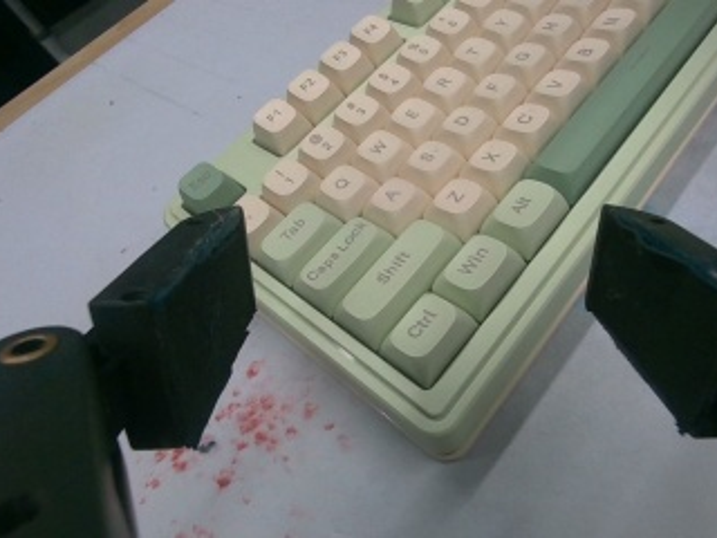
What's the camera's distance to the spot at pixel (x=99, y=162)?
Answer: 292 millimetres.
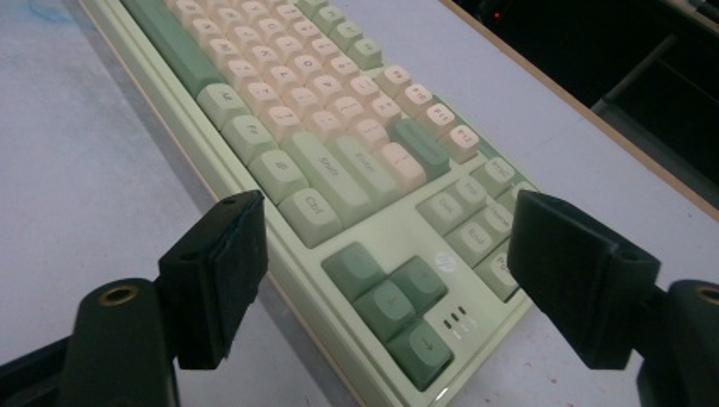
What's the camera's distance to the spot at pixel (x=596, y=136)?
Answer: 369 millimetres.
